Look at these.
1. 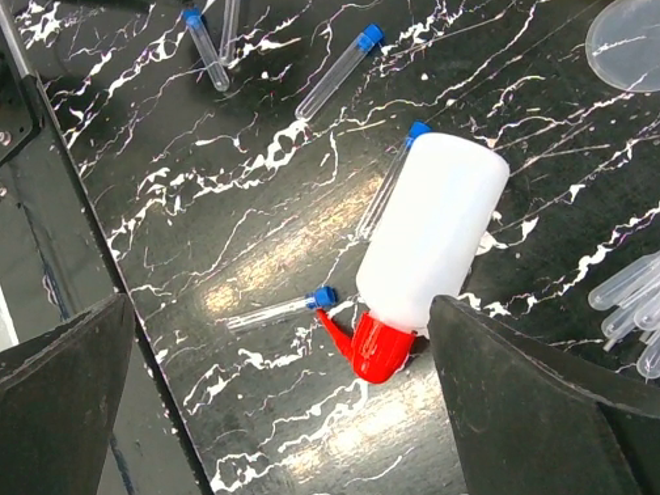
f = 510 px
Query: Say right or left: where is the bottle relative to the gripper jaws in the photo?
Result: right
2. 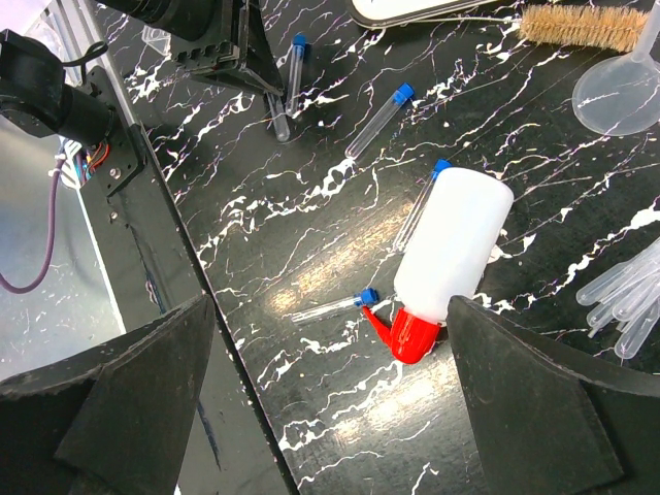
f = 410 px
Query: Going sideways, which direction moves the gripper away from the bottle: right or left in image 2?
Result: left
